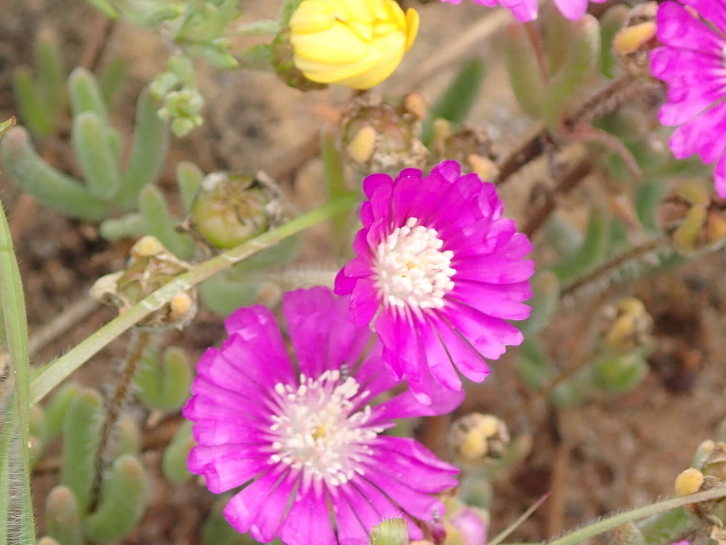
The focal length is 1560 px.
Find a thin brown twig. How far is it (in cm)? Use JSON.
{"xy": [118, 402], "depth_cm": 14.3}
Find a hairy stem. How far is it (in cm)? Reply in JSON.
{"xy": [173, 290], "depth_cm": 12.4}
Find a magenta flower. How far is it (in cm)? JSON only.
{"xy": [310, 429], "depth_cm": 13.5}
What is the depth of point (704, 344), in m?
0.185
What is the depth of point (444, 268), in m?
0.131
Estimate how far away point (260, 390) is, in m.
0.134
